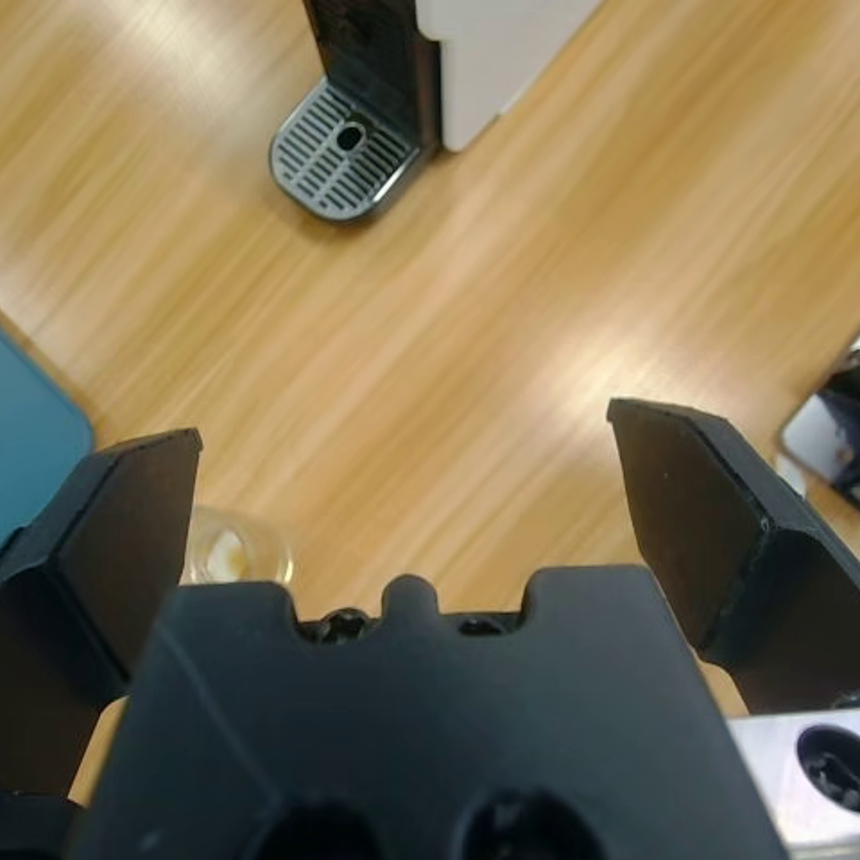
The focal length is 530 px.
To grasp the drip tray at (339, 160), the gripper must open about 0.083 m.
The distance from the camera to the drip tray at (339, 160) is 0.338 m.
